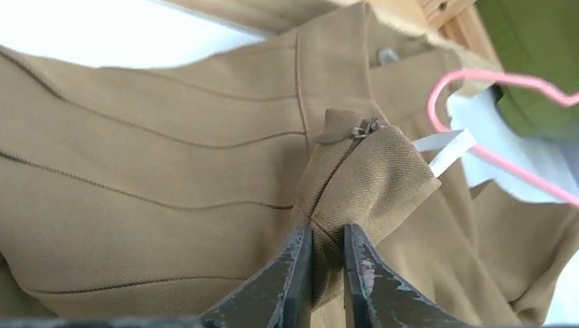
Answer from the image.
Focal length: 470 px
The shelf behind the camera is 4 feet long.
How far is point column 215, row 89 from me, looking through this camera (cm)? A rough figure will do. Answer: 26 cm
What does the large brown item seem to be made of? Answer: woven fabric
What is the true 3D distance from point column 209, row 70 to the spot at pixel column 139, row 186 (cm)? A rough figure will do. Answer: 9 cm
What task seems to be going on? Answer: handling a piece of clothing
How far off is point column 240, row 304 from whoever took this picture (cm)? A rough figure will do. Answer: 8 cm
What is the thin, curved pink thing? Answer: a pink cord or strap
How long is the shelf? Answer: 4 feet
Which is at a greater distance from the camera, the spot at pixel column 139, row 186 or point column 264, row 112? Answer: point column 264, row 112
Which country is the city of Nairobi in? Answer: Nairobi is in Kenya.
